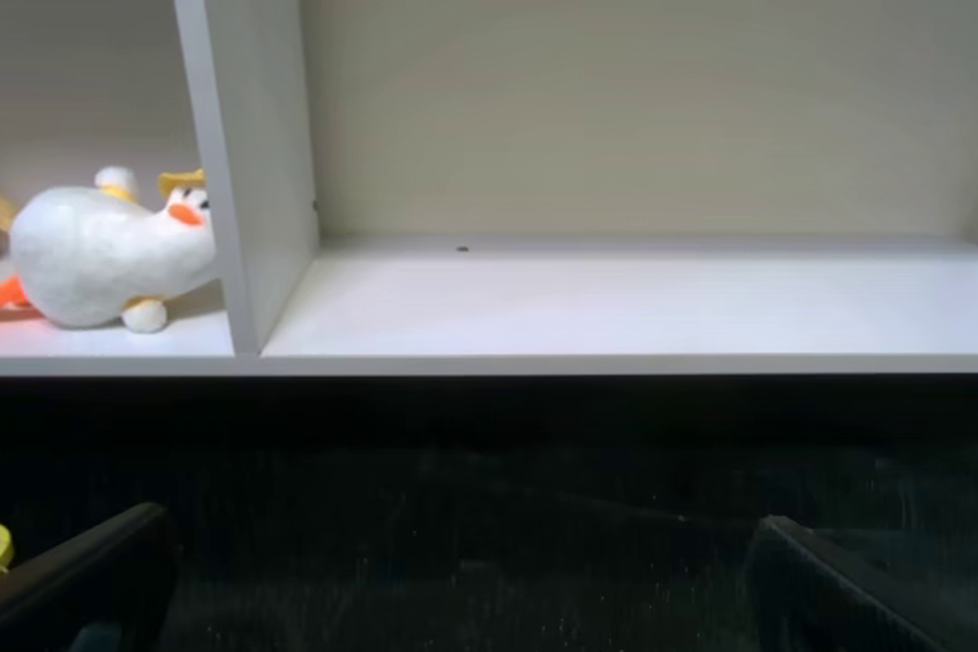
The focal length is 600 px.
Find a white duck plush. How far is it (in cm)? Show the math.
Location: (111, 256)
Edge pixels: (66, 188), (66, 326)
Size in pixels = 326 − 188 = 138 px
True size ≈ 7.5 cm
Depth = focal length × true size ÷ size in pixels = 600 × 7.5 ÷ 138 = 32.6 cm
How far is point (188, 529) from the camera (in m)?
0.325
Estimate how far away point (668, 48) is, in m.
0.427
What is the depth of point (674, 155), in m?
0.463
